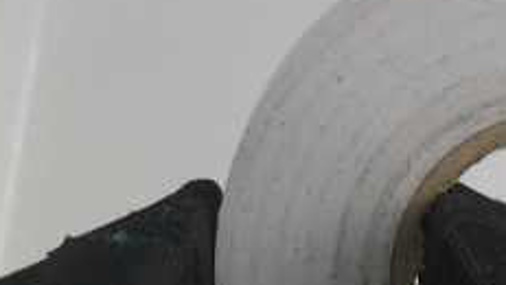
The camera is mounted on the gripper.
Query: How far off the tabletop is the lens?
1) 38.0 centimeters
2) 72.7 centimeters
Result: 1) 38.0 centimeters
